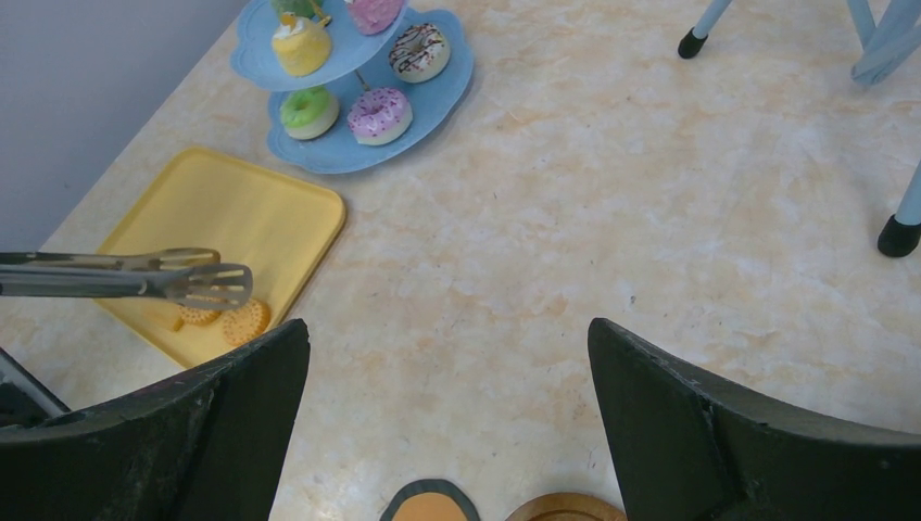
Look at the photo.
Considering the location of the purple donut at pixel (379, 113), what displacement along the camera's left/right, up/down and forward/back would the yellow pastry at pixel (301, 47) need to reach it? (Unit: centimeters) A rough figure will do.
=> Right by 6 centimetres; down by 5 centimetres; forward by 5 centimetres.
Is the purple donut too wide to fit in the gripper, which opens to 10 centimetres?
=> No.
